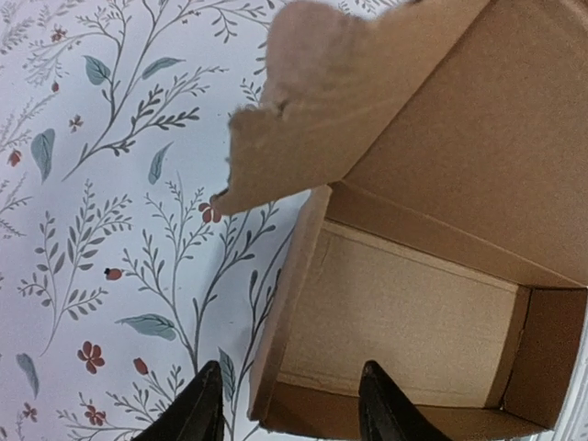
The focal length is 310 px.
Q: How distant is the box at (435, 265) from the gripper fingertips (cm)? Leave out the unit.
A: 11.4
